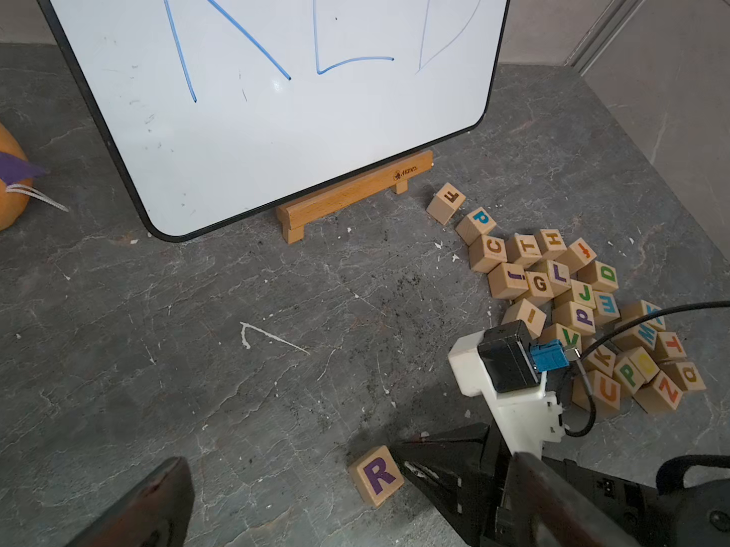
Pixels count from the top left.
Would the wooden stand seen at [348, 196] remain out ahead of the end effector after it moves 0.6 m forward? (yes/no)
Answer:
no
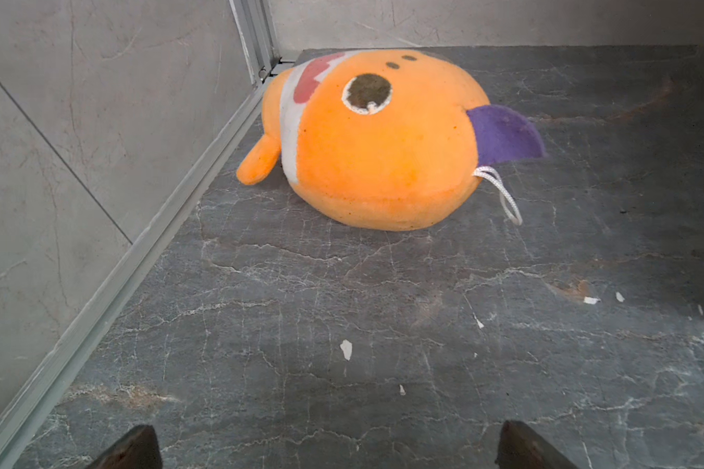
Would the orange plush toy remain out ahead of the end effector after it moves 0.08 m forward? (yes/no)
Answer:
yes
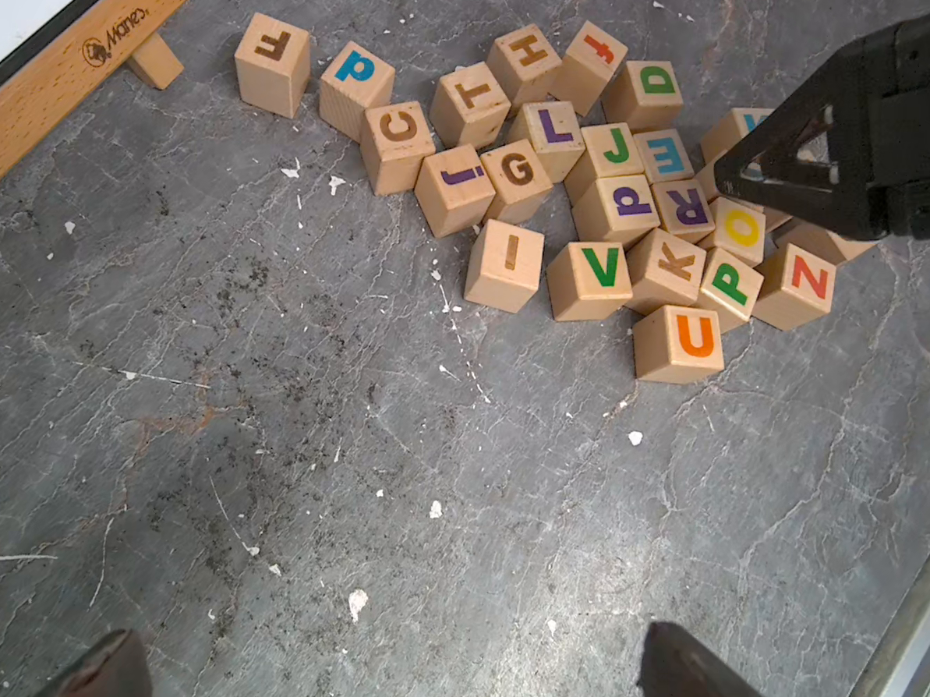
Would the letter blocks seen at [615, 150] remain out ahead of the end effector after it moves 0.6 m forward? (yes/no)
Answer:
no
